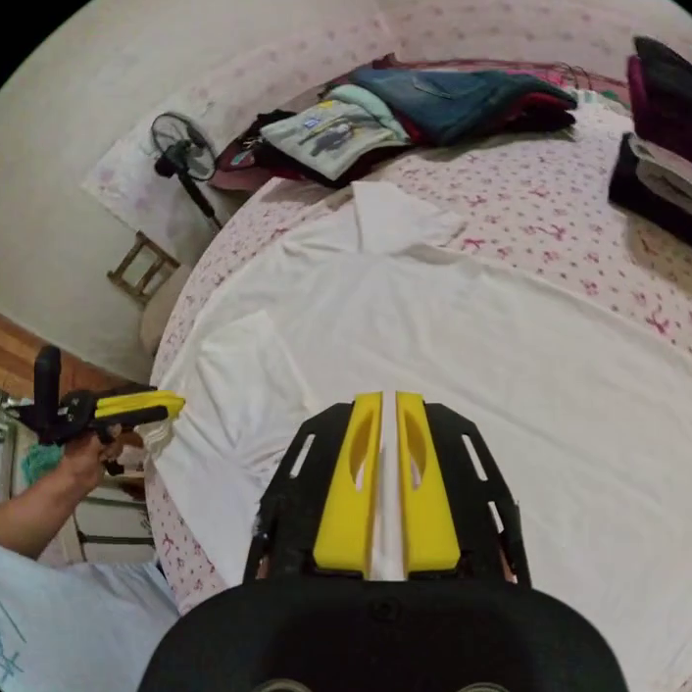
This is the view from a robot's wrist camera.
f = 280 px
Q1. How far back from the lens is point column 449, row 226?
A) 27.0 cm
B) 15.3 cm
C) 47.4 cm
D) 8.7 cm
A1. A

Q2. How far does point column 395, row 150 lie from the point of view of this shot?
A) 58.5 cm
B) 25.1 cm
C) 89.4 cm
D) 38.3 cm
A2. D

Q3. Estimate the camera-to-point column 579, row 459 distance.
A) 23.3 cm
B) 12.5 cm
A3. B

